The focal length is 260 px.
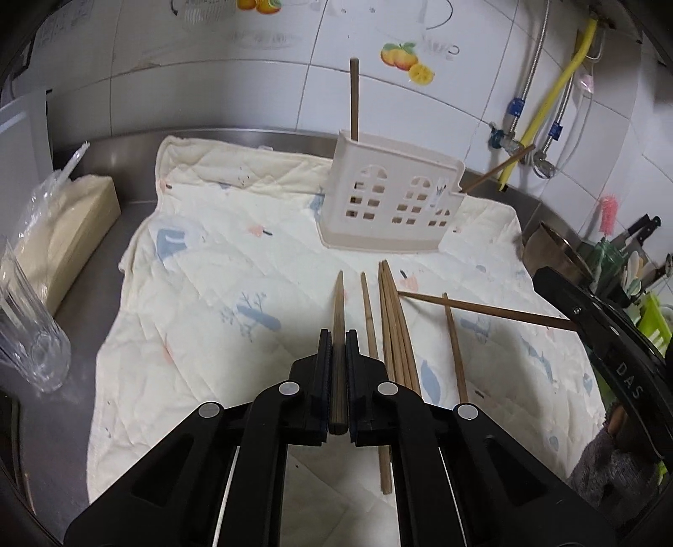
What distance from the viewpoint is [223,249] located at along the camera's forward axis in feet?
0.94

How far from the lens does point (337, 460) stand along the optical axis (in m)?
0.16

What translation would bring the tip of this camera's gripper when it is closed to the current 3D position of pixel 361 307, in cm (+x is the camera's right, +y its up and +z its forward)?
(2.4, -0.3, 14.8)

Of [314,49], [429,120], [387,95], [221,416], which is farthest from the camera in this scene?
[429,120]

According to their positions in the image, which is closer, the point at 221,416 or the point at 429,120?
the point at 221,416

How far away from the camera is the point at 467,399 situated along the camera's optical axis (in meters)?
0.21

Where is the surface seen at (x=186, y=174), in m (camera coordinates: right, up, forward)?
(-0.225, 0.143, 0.316)

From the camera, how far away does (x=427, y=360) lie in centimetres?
24.3

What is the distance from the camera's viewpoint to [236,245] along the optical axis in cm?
29.7

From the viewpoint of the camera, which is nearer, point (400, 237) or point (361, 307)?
point (361, 307)

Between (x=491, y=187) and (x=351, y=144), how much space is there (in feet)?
1.30

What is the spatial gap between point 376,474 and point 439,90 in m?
0.52

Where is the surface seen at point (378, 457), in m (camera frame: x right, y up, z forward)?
(0.031, -0.146, 0.164)

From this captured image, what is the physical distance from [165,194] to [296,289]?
253mm

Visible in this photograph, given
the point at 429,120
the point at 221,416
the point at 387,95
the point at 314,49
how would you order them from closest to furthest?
the point at 221,416
the point at 314,49
the point at 387,95
the point at 429,120

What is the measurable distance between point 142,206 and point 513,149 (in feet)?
2.18

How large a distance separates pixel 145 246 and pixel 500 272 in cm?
54.5

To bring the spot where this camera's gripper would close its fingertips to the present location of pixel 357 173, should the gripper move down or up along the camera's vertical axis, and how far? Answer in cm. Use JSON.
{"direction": "up", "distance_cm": 14.3}

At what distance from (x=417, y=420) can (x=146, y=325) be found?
24.3 cm

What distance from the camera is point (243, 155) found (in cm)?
32.1

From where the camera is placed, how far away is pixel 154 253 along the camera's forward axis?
0.797ft

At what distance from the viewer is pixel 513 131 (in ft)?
1.21

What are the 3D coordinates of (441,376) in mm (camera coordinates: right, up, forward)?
(104, -105, 232)

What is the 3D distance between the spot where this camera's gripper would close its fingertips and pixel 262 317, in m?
0.13

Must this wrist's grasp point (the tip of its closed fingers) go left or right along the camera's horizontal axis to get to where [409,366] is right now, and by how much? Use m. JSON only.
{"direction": "right", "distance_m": 0.068}

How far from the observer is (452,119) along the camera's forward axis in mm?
382

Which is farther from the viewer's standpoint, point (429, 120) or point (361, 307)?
point (429, 120)
